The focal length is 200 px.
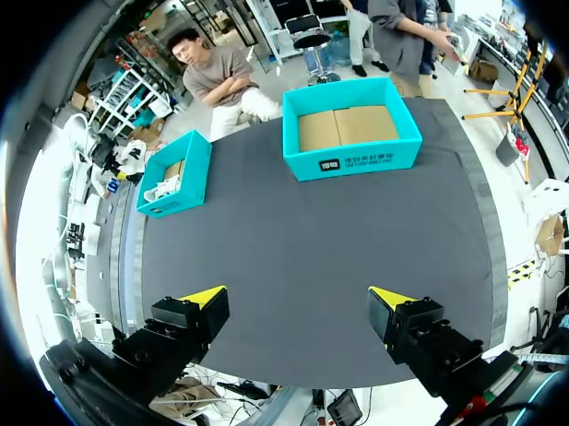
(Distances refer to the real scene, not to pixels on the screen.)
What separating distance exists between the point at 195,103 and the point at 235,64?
2241mm

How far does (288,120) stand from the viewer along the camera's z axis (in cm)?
56.5

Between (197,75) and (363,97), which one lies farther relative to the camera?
(197,75)

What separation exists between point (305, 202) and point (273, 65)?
9.241 ft

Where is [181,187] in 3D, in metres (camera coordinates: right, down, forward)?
(-0.374, -0.093, 0.626)

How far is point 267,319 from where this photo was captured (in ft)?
1.689

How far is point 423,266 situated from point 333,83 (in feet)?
2.087

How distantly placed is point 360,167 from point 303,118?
32.2cm

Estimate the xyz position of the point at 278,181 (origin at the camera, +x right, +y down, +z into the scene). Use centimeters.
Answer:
(-2.2, -10.6, 64.1)

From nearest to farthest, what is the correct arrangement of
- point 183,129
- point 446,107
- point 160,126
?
point 446,107 → point 183,129 → point 160,126

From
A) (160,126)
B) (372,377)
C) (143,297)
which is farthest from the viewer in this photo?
(160,126)

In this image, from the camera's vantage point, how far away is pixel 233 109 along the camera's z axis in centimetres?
124.3

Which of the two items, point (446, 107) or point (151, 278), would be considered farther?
point (151, 278)

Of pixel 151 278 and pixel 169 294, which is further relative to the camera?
pixel 151 278

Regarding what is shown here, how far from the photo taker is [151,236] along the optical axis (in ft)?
2.713

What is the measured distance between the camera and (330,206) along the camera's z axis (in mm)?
553

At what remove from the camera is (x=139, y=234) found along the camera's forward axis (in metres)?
0.886

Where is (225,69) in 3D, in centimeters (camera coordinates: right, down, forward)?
(-41.4, -95.9, 99.3)

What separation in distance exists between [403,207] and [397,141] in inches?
7.43

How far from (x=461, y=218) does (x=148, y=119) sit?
14.568 feet

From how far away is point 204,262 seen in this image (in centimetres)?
65.4

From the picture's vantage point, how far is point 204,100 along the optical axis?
44.11 inches

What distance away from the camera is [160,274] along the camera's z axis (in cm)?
73.1
